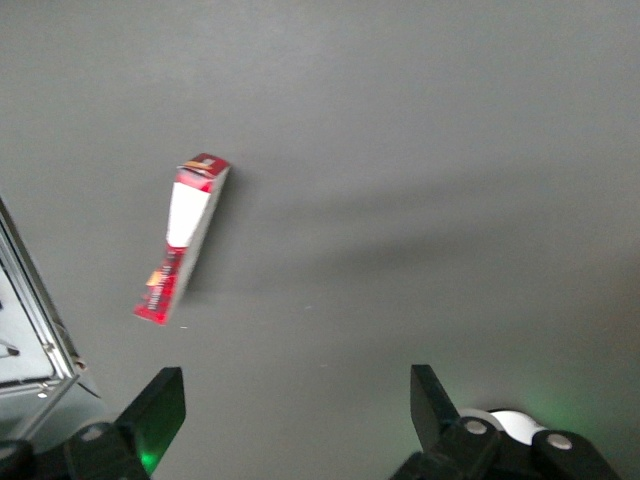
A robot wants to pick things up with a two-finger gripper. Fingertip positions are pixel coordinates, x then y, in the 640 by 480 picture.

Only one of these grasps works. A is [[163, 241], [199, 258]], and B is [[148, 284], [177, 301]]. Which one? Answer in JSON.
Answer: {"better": "A", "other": "off_balance"}

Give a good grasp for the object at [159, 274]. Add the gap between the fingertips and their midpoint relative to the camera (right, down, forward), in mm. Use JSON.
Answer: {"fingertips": [[164, 237], [203, 250]], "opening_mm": 51, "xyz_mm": [-177, -1, 495]}

